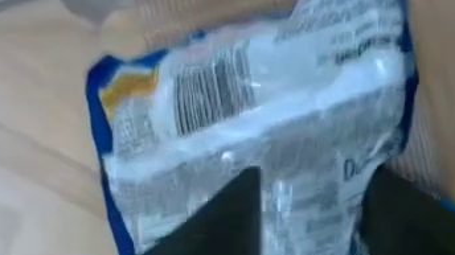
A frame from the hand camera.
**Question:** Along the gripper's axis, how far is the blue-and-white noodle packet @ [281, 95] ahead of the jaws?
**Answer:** ~0.9 cm

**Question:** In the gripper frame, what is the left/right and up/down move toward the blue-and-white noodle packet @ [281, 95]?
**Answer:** Left: 0.7 cm, up: 2.1 cm

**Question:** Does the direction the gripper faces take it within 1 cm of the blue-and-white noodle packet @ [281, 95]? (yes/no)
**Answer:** No

